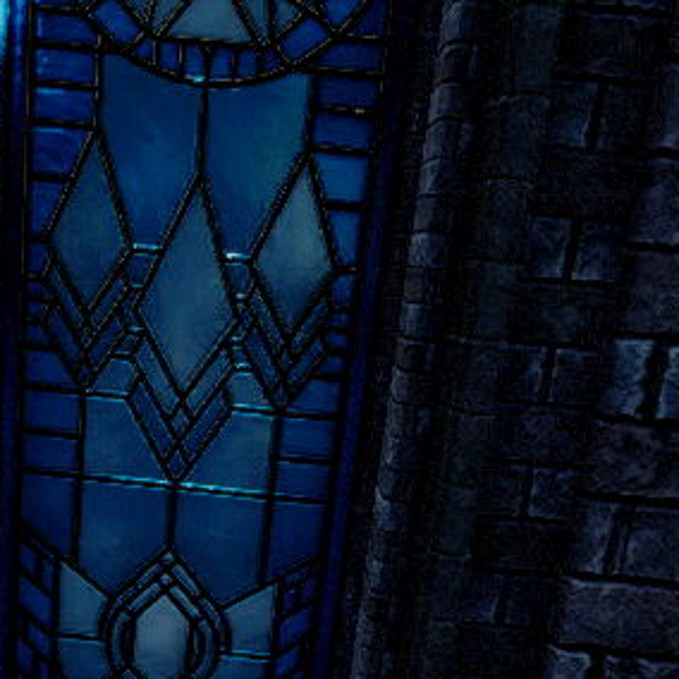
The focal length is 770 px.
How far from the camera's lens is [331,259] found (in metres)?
2.71

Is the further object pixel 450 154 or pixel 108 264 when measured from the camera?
pixel 108 264

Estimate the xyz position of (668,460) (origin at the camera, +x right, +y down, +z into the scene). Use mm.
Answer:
(958, 374, 2360)

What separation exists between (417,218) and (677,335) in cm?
81

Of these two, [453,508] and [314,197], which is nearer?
[453,508]

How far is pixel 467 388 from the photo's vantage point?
2090 mm

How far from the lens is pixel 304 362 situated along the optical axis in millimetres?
2727

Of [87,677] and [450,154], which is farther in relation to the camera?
[87,677]

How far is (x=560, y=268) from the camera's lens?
2.37m

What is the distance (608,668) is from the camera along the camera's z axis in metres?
2.39

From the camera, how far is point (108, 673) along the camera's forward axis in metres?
2.74

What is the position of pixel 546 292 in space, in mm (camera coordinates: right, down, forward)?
(589, -116, 2367)

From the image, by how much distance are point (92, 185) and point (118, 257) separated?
9.8 inches

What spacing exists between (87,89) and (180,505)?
1.46 meters

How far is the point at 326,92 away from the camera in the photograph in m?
2.68

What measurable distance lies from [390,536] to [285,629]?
2.53 ft

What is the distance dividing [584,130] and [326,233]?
0.83 m

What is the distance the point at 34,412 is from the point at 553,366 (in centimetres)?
176

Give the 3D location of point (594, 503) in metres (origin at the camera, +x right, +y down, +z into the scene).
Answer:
(0.75, 0.51, 2.35)

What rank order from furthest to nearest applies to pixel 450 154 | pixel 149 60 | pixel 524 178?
pixel 149 60
pixel 450 154
pixel 524 178

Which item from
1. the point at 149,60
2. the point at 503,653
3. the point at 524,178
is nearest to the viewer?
the point at 524,178

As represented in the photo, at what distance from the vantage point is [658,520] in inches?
93.3

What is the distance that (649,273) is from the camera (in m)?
2.32
